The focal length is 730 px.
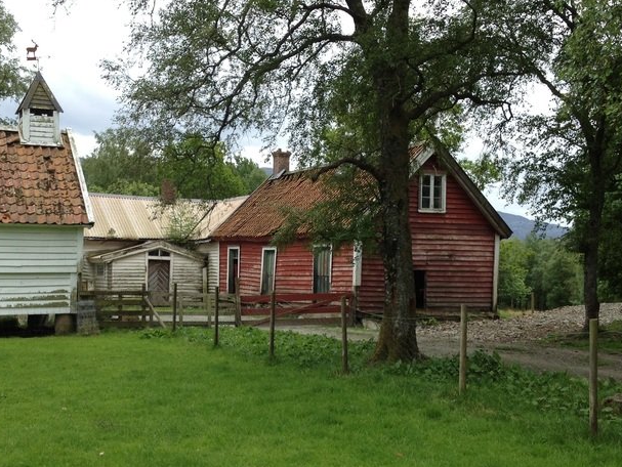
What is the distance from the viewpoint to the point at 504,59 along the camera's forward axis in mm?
13144

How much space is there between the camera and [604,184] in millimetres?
20651

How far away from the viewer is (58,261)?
1972 centimetres

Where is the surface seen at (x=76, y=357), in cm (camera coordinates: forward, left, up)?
(1439, 476, -252)

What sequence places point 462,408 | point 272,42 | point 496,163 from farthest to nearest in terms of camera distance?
point 496,163 > point 272,42 > point 462,408

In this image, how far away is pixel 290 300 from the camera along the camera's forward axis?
22.9 metres

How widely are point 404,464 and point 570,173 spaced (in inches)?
637

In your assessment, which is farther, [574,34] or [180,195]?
[180,195]

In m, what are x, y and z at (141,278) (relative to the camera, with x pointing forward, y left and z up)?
(34.17, 8.04, -2.11)

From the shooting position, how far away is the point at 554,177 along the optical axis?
2215 cm

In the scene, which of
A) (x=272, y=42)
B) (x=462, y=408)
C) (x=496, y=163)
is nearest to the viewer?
(x=462, y=408)

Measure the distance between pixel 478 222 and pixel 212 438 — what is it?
2120 cm

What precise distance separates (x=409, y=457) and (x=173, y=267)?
28.3 m

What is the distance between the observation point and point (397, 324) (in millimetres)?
13221

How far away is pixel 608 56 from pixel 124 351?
10624 millimetres

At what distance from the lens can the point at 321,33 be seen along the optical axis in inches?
540

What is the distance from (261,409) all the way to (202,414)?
2.72ft

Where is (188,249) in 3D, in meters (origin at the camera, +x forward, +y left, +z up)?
(35.99, 6.12, -0.79)

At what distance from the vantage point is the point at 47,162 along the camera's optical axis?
2134cm

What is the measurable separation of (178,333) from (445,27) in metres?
10.1

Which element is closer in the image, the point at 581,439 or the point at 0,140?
the point at 581,439

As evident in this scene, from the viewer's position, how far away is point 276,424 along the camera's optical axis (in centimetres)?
906
